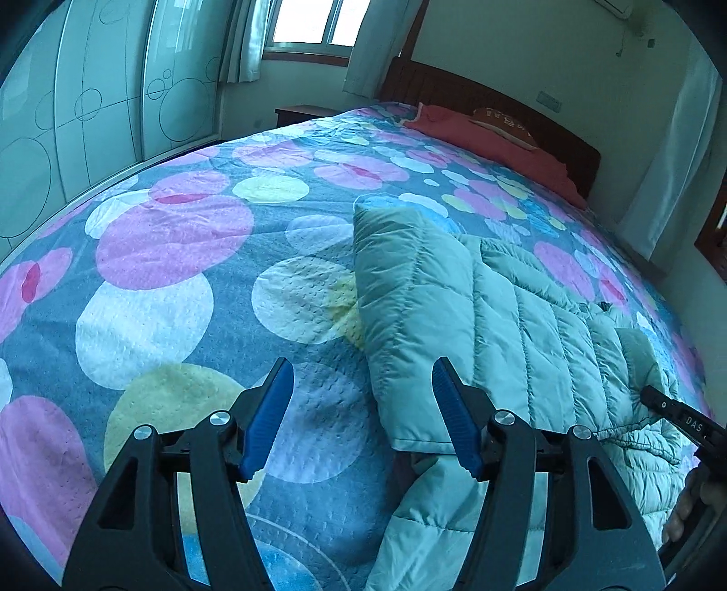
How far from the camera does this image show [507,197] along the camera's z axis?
2.081 ft

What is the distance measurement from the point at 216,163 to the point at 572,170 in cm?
189.8

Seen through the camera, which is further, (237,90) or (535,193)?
(237,90)

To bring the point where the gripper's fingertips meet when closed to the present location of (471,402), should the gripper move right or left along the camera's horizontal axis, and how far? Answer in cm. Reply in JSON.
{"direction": "right", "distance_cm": 3.6}

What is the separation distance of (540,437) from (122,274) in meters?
0.291

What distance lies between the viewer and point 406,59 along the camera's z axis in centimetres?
124.6

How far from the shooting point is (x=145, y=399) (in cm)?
12.2

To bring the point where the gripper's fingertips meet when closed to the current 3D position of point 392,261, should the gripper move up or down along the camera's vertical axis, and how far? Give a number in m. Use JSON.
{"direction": "up", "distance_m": 0.056}

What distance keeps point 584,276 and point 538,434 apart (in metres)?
0.530

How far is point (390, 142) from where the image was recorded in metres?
0.719

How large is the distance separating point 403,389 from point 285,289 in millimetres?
126

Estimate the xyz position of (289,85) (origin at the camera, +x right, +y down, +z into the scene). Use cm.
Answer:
(-52.8, -147.2, 153.1)

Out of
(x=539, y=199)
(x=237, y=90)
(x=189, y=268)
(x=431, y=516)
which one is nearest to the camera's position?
(x=431, y=516)

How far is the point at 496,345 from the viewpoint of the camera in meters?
0.161

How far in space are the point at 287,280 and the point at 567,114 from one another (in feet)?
6.592

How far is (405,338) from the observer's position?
5.81 inches

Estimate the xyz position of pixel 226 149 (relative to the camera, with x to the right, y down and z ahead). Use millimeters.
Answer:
(-259, -271, 430)

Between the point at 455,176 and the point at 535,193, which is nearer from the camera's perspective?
the point at 455,176

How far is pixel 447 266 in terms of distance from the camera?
187mm

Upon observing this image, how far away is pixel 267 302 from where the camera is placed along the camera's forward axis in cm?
20.2

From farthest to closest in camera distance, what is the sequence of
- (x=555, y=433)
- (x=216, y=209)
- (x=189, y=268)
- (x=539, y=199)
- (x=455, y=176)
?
(x=539, y=199), (x=455, y=176), (x=216, y=209), (x=189, y=268), (x=555, y=433)

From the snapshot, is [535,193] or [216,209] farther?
[535,193]

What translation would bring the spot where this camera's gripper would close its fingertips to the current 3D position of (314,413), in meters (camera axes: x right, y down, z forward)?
(-0.029, 0.036, 0.023)

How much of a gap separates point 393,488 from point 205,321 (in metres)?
0.164

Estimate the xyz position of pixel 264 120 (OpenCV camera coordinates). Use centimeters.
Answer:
(-75.2, -130.4, 172.7)

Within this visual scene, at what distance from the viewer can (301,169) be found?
16.19 inches

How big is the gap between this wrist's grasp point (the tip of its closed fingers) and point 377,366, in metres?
0.015
